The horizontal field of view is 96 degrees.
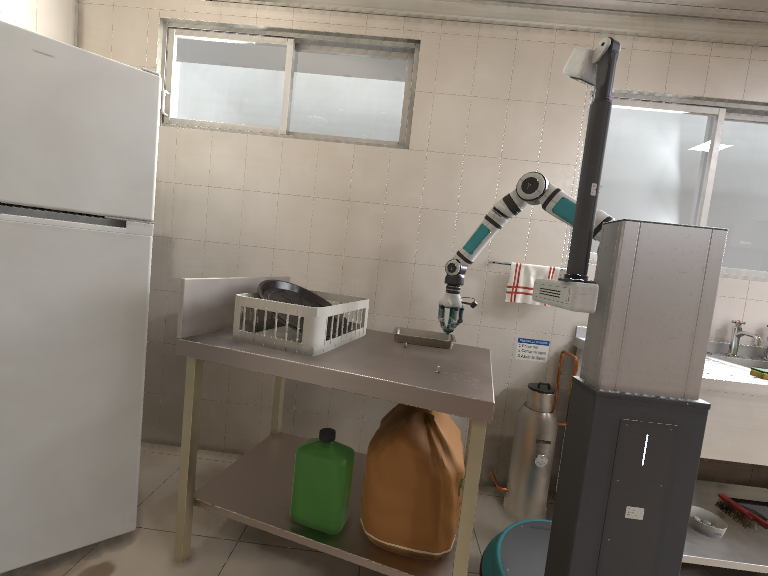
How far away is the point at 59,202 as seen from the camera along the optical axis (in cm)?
110.7

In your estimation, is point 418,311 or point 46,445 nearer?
point 46,445

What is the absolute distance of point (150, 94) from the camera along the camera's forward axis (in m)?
1.215

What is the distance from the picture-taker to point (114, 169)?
118.0 cm

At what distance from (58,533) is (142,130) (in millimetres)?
1437

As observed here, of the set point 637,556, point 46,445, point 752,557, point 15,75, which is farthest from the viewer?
point 752,557

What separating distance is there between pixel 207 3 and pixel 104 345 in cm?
181.8

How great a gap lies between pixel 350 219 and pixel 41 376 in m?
1.371

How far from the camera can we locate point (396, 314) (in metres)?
1.908

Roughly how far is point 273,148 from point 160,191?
26.63 inches

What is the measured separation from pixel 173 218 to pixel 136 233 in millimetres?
763

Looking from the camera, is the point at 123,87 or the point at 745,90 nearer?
the point at 123,87

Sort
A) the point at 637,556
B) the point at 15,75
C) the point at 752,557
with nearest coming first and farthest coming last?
the point at 637,556 < the point at 15,75 < the point at 752,557

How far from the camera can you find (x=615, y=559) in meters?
0.920

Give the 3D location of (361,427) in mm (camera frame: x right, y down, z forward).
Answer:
(-127, 790, 1961)

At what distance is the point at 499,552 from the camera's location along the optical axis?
1170 millimetres

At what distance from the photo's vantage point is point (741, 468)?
1.888 metres

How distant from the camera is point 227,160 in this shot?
1.888m

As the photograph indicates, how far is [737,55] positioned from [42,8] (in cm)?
345.6

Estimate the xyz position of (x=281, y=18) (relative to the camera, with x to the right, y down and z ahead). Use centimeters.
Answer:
(-54.0, -142.0, 182.5)

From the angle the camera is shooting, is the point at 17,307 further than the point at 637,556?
Yes

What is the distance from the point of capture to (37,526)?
3.842 feet

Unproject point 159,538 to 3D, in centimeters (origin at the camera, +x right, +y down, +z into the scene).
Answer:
(-89.7, 100.1, 138.3)
